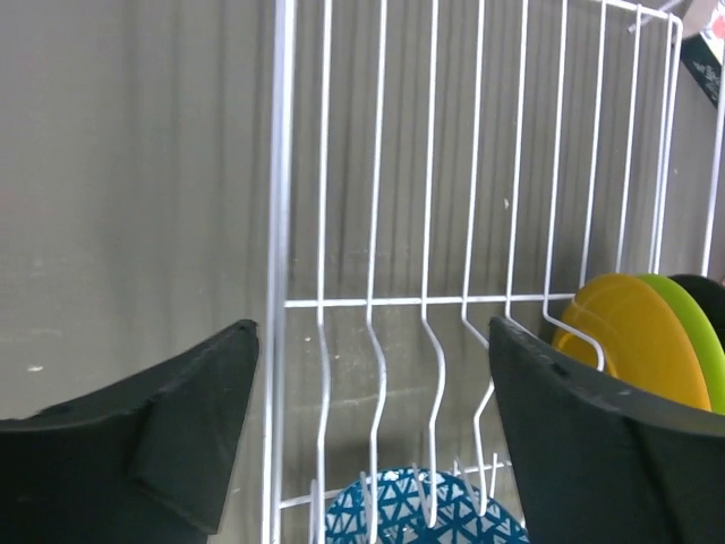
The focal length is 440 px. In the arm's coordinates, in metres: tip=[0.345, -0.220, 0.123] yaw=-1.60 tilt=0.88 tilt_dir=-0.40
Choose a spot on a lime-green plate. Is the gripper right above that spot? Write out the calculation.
Lime-green plate: pixel (696, 323)
Spot straight below the gripper: (299, 297)
Error right in the image ~ 0.153 m
Error up in the image ~ -0.008 m
Image right, in the arm's axes = (cos(yaw), sin(yaw)) = (cos(-1.60), sin(-1.60)) = (-0.029, -1.000)
Image up, in the arm's axes = (-sin(yaw), cos(yaw)) = (1.000, -0.029)
Move = error right * image right + error up * image up = 0.153 * (-0.029, -1.000) + (-0.008) * (1.000, -0.029) = (-0.012, -0.153) m
Target = tip + move = (0.345, -0.220) + (-0.012, -0.153) = (0.333, -0.373) m
Length of the move = sqrt((-0.012)**2 + (-0.153)**2) = 0.153 m
Lined up (within 0.02 m)? 0.153 >= 0.02, so no
